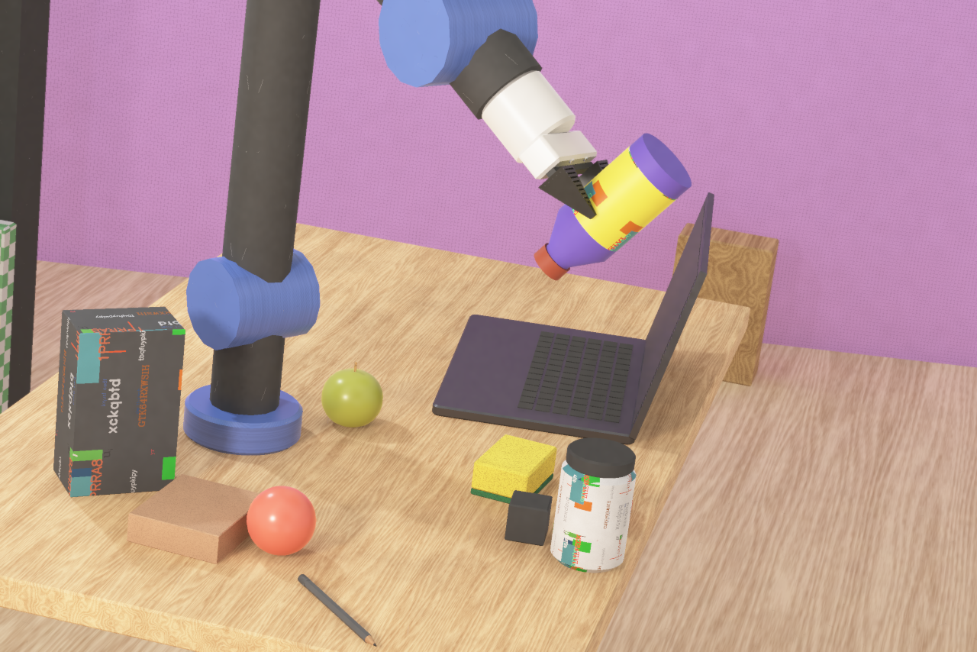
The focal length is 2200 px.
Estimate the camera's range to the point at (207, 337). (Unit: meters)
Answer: 2.19 m
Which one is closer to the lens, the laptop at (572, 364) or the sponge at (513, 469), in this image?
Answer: The sponge
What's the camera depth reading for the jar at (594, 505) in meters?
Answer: 2.01 m
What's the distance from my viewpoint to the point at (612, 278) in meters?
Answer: 5.38 m
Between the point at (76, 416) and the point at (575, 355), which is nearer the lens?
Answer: The point at (76, 416)
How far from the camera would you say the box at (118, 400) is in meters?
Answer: 2.04 m
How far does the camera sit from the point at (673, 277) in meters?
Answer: 2.59 m
